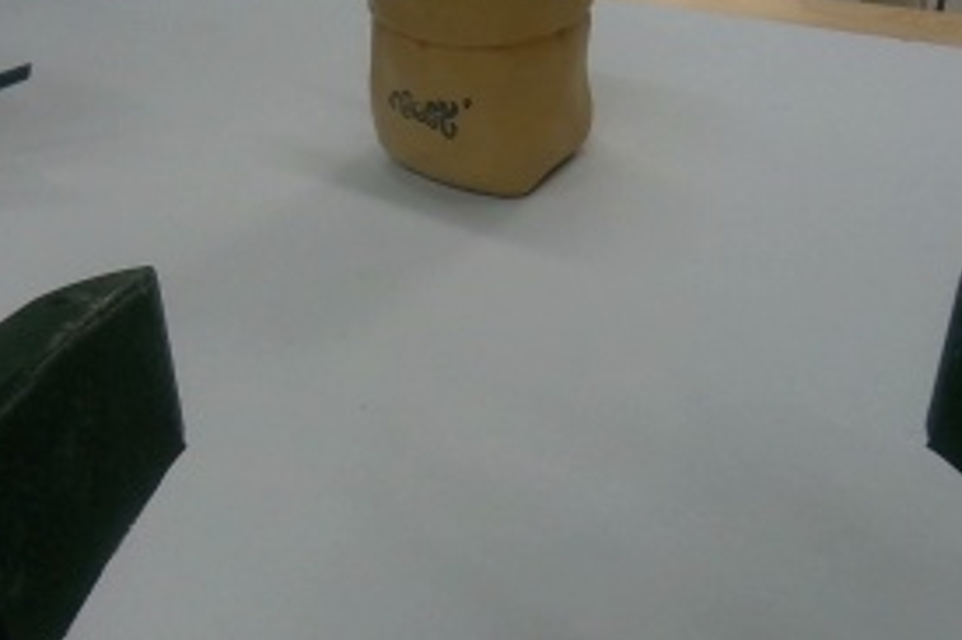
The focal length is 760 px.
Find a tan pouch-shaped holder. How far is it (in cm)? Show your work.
Pixel: (481, 96)
Edges: (372, 61), (585, 61)
Size in pixels = 585 - 372 = 213 px
Actual size ≈ 7.7 cm
Distance from the camera = focal length · actual size / size in pixels = 760 · 7.7 / 213 = 27.5 cm
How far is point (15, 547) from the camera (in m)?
0.061
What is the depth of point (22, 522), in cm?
6.1
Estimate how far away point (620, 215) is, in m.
0.270
